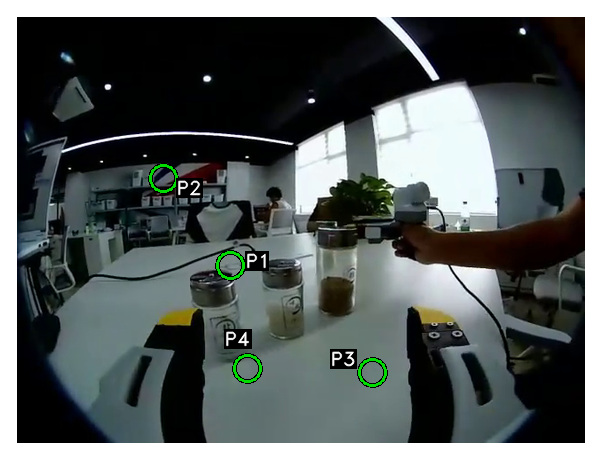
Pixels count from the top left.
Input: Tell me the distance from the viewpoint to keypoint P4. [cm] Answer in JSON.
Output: {"value_cm": 13.5}
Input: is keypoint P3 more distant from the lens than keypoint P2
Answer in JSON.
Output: {"value": false}
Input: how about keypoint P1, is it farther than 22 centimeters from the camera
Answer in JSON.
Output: {"value": true}
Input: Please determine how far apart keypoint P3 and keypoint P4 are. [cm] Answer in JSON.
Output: {"value_cm": 11.7}
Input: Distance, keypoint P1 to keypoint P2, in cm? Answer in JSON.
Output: {"value_cm": 515.1}
